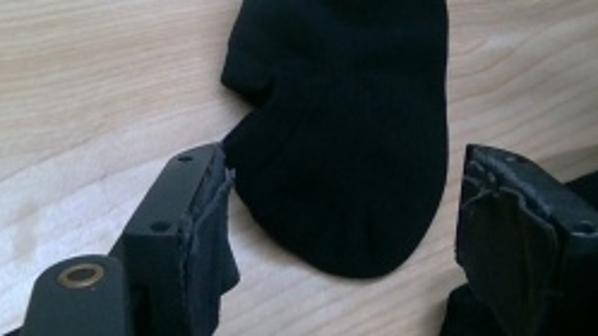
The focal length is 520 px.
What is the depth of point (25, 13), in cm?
17.4
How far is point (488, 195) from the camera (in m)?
0.094
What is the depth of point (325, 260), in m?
0.164
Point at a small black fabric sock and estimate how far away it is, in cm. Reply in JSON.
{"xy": [337, 150], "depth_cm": 17.5}
